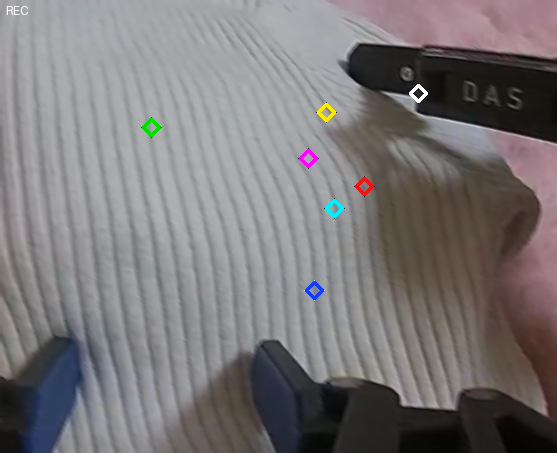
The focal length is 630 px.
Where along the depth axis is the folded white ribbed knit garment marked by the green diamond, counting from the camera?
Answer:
0.180 metres
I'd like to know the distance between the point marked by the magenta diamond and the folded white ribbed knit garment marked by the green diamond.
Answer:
0.050 metres
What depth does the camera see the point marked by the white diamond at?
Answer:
0.196 metres
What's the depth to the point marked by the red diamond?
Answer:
0.198 metres
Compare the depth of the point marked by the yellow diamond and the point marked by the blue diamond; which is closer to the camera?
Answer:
the point marked by the blue diamond
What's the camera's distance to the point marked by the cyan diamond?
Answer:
0.189 metres
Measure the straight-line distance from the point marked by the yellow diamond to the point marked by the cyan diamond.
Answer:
0.044 metres
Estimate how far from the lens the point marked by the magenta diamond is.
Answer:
0.197 metres
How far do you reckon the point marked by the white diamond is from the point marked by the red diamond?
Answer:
0.035 metres
